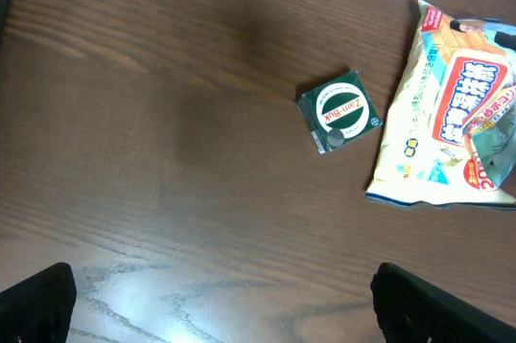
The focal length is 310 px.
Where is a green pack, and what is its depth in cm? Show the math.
Pixel: (337, 108)
Opposite edges: (309, 126), (368, 97)
Apparent size = √((368 − 309)² + (126 − 97)²) = 66 px
Actual size ≈ 6.5 cm
Distance from the camera = focal length × actual size / apparent size = 310 × 6.5 / 66 = 30.5 cm
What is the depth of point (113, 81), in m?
0.30
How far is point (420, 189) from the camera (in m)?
0.31
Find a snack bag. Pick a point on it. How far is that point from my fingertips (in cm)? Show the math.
Where the fingertips would meet: pixel (217, 281), depth ≈ 9.5 cm
Snack bag: pixel (454, 138), depth ≈ 29.5 cm
Forward = object depth − fingertip depth = 29.5 − 9.5 = 20.0 cm
Right of the fingertips ≈ 22.4 cm
Down from the fingertips ≈ -6.5 cm
Distance = √(forward² + right² + down²) = √(20.0² + 22.4² + (-6.5)²) = 30.7 cm
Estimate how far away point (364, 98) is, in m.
0.31
